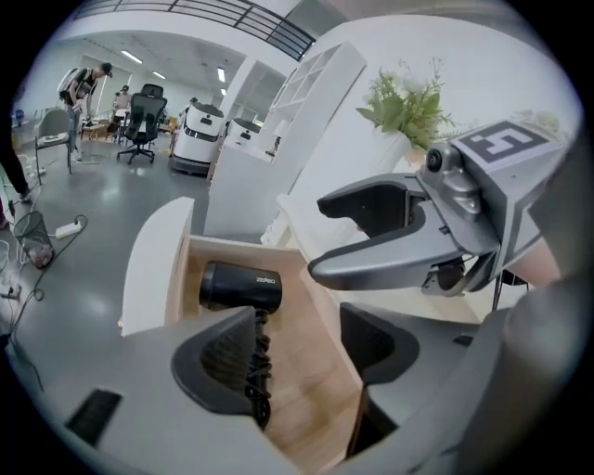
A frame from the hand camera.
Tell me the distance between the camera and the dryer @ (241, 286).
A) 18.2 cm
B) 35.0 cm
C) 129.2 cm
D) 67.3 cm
A
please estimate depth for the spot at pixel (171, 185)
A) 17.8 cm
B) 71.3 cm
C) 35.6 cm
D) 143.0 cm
D
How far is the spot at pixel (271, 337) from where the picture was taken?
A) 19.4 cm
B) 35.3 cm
A
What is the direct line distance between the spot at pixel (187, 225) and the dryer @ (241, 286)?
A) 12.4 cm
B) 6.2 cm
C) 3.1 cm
A
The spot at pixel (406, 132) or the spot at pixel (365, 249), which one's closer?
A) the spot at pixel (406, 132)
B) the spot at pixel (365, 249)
B
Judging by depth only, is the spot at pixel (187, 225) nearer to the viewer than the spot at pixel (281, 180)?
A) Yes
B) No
A
